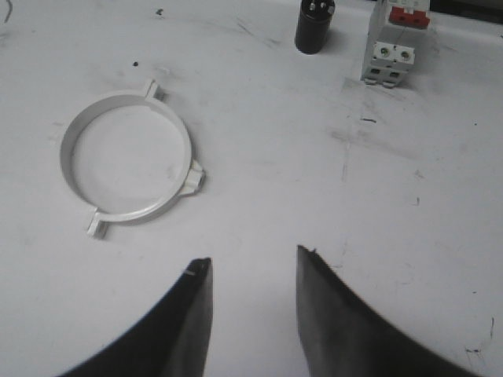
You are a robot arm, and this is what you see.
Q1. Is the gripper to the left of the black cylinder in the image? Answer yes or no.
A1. Yes

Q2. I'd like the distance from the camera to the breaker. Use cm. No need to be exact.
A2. Around 32 centimetres.

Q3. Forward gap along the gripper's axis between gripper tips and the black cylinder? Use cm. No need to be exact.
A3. About 28 centimetres, forward only.

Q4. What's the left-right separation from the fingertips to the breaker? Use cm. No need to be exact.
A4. 12 centimetres to the right, more or less.

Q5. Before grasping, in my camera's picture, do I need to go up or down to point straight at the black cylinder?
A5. Go up to aim at the black cylinder.

